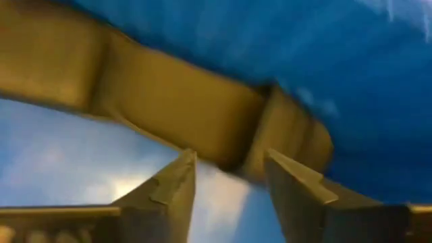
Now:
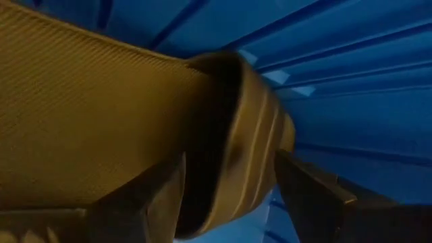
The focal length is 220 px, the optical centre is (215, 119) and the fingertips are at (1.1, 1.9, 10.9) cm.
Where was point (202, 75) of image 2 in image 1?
[257, 96]
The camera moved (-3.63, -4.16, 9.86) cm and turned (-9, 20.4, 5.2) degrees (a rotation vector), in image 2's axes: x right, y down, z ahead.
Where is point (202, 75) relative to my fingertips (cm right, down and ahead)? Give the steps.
Match in image 1: (257, 96)
Lens distortion: small
With the camera's turn undone = (257, 96) rotated by (9, -20.4, -5.2) degrees = (174, 60)
Parallax in x = 174 − 202 = -28 px
Pixels from centre = 174 − 215 = -41 px
Depth = (focal length × move right − pixels from centre × move ahead) ÷ parallax = (220 × (-3.63) − (-41) × 9.86) ÷ (-28) = (-798.6 − (-404.26)) ÷ (-28) = -394.34 ÷ (-28) = 14.1 cm
Right of the camera = (x − centre x) × depth ÷ focal length = (202 − 215) × 14.1 ÷ 220 = -0.8 cm
Down from the camera = (y − centre y) × depth ÷ focal length = (75 − 119) × 14.1 ÷ 220 = -2.8 cm
Offset = (right, down, depth) − fingertips = (-0.8, -2.8, 14.1) − (1.1, 1.9, 10.9) = (-1.9, -4.7, 3.2) cm
Would closing now pinch that exact spot? no
